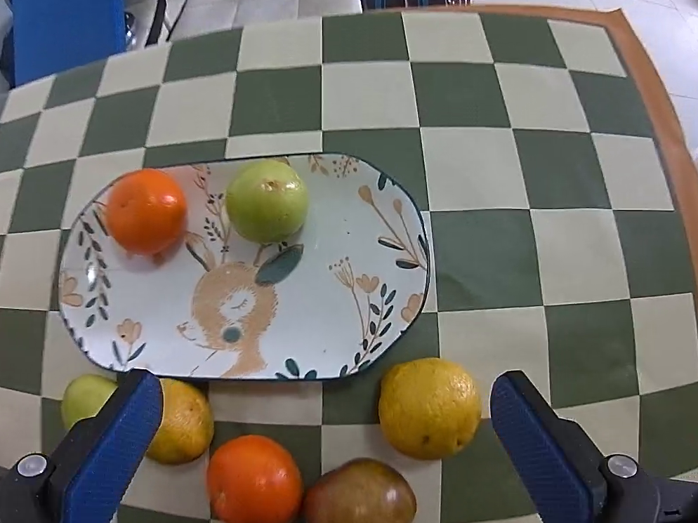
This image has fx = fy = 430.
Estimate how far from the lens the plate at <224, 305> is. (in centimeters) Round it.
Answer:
approximately 29 centimeters
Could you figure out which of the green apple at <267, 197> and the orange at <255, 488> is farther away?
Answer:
the green apple
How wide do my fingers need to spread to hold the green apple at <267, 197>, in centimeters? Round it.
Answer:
approximately 5 centimeters
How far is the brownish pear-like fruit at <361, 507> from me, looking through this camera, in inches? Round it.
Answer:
approximately 8 inches
